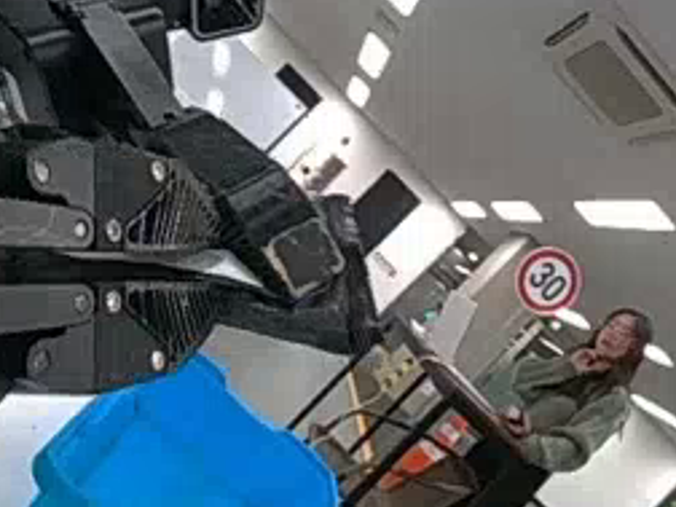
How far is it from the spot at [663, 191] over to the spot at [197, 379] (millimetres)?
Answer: 3592 millimetres
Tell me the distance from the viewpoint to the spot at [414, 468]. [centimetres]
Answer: 235.8 centimetres
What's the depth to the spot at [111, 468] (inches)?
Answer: 20.2 inches
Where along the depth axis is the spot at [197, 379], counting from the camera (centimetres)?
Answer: 61.5 centimetres
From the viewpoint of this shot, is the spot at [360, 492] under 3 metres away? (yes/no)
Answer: yes
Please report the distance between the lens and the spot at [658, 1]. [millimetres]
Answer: 2399 millimetres
